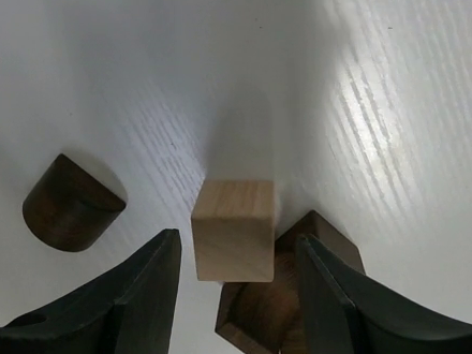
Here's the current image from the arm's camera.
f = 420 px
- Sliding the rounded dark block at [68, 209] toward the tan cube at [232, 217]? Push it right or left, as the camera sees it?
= right
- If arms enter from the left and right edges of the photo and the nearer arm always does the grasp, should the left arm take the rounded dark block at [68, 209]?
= yes
